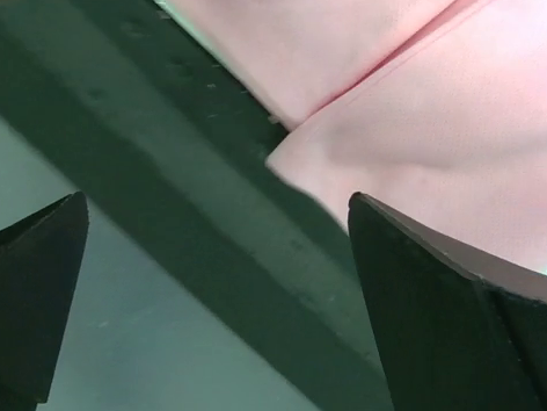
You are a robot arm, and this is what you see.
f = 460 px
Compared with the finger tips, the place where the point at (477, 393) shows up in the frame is lower.
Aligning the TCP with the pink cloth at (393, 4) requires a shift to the right.
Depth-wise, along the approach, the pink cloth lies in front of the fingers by 70 mm.
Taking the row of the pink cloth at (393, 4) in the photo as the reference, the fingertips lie below it.
